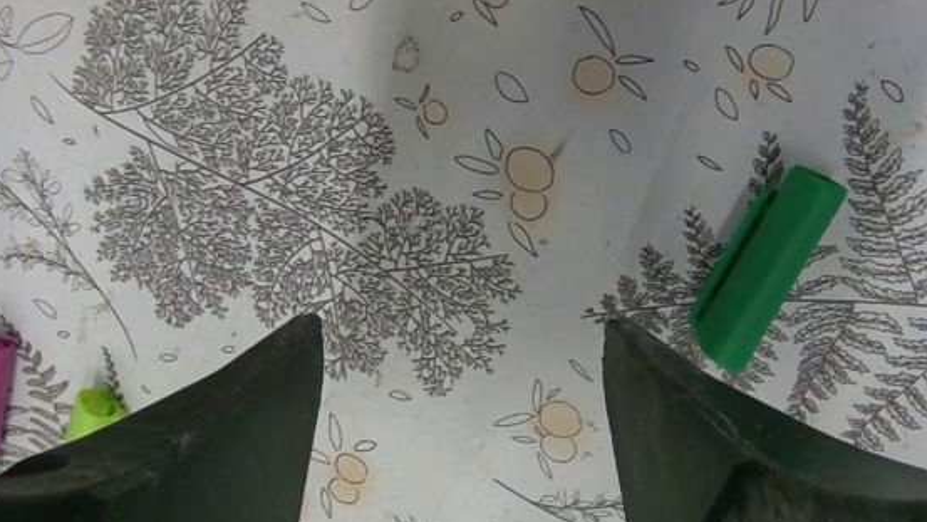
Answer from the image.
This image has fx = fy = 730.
Suppose a laser rangefinder on the camera measures both. Which reflection returns sooner, the lime green cap at pixel (91,405) or the dark green pen cap at pixel (758,269)?
=> the dark green pen cap
If the image were rotated 180 degrees in its own plane, which side of the dark green pen cap at pixel (758,269) would the lime green cap at pixel (91,405) be on, left or right?
=> right
Should I tell a person facing the camera to turn to their left from the lime green cap at pixel (91,405) to find the dark green pen cap at pixel (758,269)?
=> yes
Suppose a lens blur is added that grows stronger with distance from the camera. Which of the lime green cap at pixel (91,405) or the dark green pen cap at pixel (758,269) would be less blurred?
=> the dark green pen cap
If this photo were flipped upside down, would the lime green cap at pixel (91,405) appear above the dark green pen cap at pixel (758,269)?
=> yes
